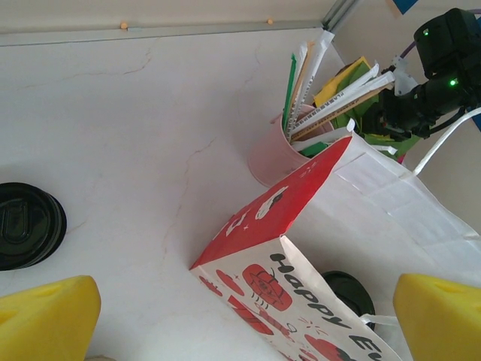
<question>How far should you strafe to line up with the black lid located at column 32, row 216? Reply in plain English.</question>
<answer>Roughly 23.0 centimeters left.</answer>
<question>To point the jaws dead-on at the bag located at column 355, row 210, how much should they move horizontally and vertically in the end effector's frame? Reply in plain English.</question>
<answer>Go 11.5 centimeters right and 8.9 centimeters down.</answer>
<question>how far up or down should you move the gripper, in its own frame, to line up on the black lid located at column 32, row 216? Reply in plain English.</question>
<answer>You'd move 10.1 centimeters down.</answer>
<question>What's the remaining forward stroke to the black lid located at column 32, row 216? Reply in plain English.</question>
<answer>19.9 centimeters.</answer>
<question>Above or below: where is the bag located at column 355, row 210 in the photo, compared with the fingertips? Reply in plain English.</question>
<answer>The bag located at column 355, row 210 appears above the fingertips in the photo.</answer>
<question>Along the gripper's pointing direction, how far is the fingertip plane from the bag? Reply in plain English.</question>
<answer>Close to 19.2 centimeters.</answer>
